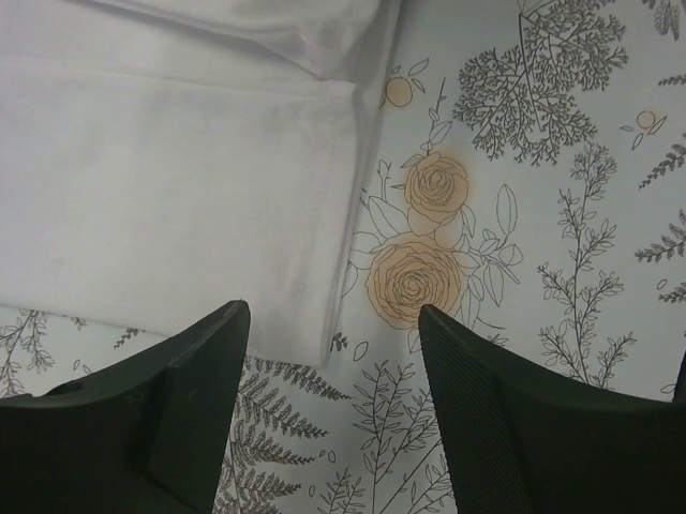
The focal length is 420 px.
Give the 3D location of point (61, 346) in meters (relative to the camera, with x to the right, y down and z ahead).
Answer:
(-0.118, 0.037, 0.179)

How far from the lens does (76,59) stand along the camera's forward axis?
0.587 feet

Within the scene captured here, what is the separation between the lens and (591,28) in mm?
171

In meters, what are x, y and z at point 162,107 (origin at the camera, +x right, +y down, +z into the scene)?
(-0.073, -0.065, 0.178)

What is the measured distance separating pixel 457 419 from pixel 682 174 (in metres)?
0.150

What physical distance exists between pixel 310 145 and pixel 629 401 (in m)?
0.141

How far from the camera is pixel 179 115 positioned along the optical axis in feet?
0.581

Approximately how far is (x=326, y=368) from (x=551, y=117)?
0.459 ft

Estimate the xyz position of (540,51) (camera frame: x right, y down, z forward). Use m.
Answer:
(0.085, -0.087, 0.172)

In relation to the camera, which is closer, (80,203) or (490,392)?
(490,392)

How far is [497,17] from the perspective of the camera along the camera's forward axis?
0.566 ft

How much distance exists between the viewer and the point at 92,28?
0.179 meters

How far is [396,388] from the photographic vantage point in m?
0.174

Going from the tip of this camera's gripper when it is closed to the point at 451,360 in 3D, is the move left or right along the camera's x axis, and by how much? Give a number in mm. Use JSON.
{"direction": "right", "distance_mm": 32}

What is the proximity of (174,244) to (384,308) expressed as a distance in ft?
0.303

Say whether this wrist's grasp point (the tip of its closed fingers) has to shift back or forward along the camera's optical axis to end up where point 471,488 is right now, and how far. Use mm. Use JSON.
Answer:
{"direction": "back", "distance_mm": 56}

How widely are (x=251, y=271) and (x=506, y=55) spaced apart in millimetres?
139

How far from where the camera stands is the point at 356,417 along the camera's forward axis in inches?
6.88

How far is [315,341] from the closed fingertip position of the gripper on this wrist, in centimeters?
3.1

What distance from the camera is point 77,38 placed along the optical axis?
179 millimetres

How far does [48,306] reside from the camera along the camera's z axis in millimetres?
179

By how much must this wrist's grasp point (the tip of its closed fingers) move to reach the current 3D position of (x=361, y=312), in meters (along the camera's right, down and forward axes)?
(0.013, 0.003, 0.025)

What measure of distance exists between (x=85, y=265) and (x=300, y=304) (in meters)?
0.094

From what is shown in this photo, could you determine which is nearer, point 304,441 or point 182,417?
point 182,417
